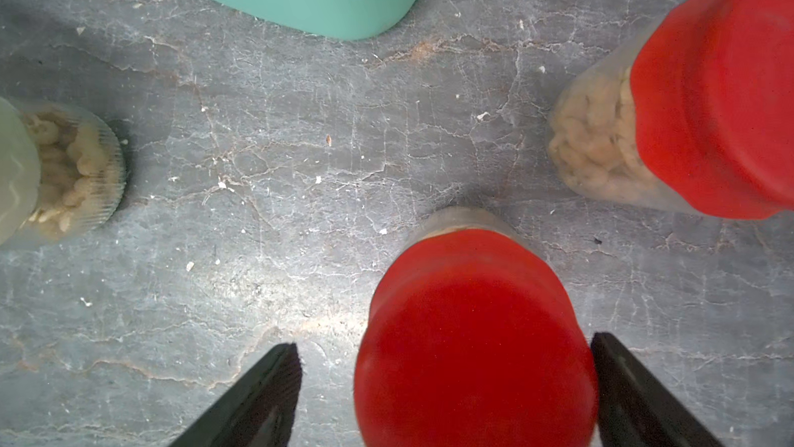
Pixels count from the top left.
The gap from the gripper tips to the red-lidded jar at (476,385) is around 0.020 m.
